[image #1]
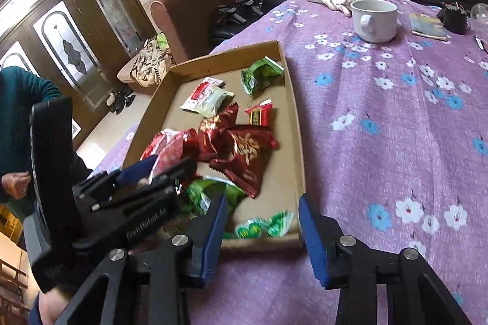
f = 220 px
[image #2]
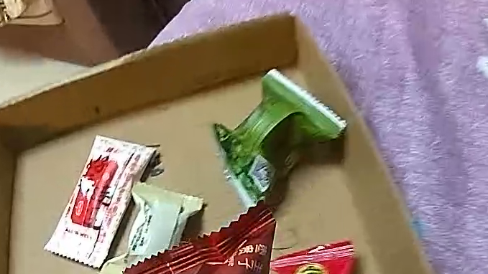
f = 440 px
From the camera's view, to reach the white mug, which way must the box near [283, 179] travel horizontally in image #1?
Right.
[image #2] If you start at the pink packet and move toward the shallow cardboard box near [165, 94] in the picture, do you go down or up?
Up.
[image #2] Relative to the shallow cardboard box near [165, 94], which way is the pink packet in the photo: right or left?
Left.
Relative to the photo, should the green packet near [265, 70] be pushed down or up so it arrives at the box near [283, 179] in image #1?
Down.
